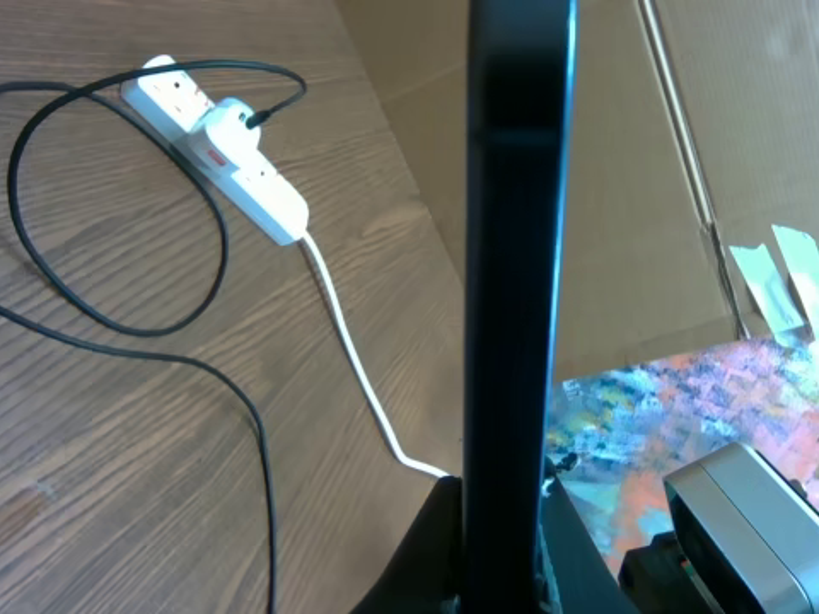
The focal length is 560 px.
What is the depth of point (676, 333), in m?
1.006
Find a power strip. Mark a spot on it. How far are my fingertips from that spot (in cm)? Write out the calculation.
Where the fingertips would meet: at (470, 504), depth: about 9.5 cm
Power strip: at (203, 128), depth: about 47.8 cm
Forward = object depth - fingertip depth = 47.8 - 9.5 = 38.3 cm
Right of the fingertips: about -23.5 cm
Down from the fingertips: about -18.9 cm
Straight-line distance = sqrt(forward^2 + right^2 + down^2) = sqrt(38.3^2 + (-23.5)^2 + (-18.9)^2) = 48.7 cm
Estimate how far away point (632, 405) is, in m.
1.102
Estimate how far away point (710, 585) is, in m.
0.167
